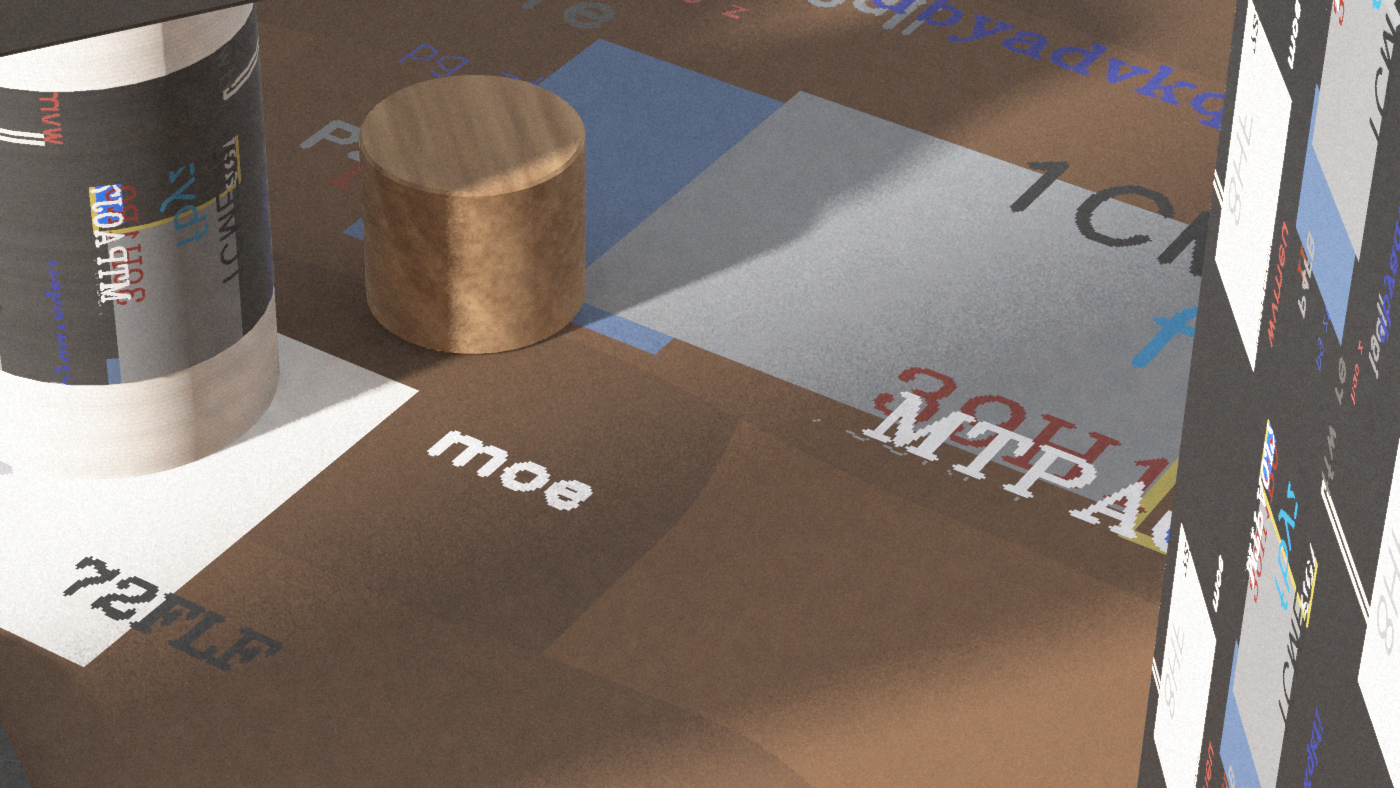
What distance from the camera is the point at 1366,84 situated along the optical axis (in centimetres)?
24.0

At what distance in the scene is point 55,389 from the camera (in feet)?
1.439

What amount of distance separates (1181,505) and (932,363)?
0.166m

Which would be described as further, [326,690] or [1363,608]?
[326,690]

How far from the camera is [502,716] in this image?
1.349ft

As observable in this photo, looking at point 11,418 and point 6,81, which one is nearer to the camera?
point 6,81

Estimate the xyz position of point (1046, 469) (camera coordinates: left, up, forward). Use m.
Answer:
(-0.045, -0.010, 0.452)

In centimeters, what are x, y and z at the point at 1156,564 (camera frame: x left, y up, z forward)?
(-5.8, -2.1, 43.7)

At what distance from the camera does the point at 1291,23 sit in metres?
0.261

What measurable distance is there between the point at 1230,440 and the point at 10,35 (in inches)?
4.14

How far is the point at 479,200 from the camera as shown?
455mm

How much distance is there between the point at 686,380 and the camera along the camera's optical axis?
0.466 metres

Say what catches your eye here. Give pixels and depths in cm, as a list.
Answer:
- cylinder (474, 213): 45.6 cm

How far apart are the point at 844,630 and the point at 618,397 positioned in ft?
0.182

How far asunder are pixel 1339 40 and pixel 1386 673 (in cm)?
4.5

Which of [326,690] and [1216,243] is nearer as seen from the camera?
[1216,243]

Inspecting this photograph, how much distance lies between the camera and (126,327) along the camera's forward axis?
43.3cm

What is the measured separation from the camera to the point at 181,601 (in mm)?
427
